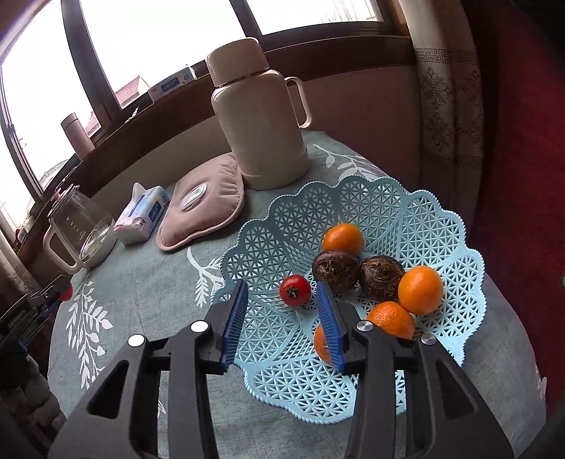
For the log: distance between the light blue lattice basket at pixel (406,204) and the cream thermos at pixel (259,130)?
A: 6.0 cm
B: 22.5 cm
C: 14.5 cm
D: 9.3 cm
B: 22.5 cm
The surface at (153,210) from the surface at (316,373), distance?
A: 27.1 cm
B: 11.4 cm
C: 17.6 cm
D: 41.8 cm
D: 41.8 cm
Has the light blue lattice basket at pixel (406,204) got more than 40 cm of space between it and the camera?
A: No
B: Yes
A: No
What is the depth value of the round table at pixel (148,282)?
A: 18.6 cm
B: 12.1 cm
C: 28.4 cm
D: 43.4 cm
C: 28.4 cm
